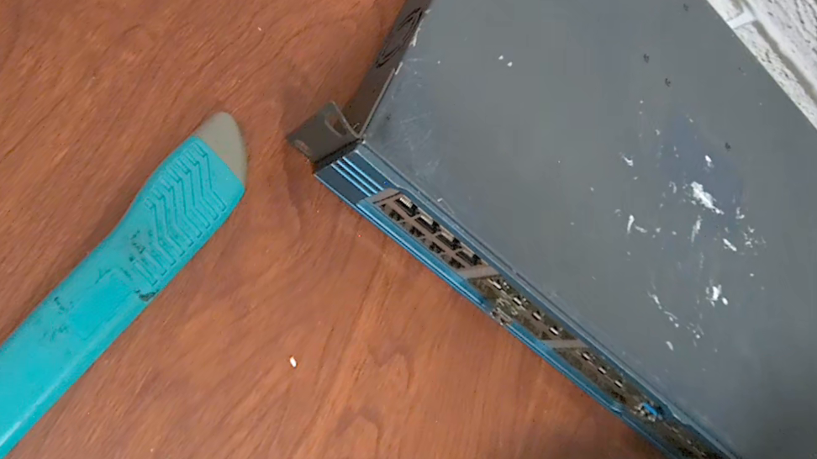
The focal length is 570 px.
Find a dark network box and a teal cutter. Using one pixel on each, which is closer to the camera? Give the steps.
Dark network box: at (566, 137), depth ≈ 31.2 cm
Teal cutter: at (192, 193), depth ≈ 23.6 cm
Comparison: 23.6 < 31.2
Closer: teal cutter
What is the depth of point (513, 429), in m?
0.304
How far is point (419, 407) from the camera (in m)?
0.281
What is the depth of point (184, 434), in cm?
22.7
